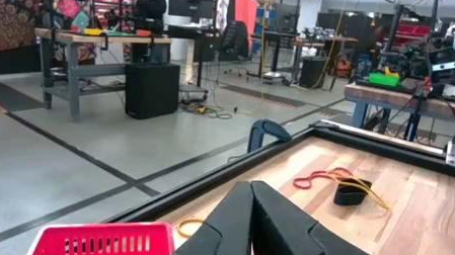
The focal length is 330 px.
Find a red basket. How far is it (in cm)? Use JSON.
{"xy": [118, 243], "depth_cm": 29.4}
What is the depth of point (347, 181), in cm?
56.3
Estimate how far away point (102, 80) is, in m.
4.281
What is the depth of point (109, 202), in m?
2.046
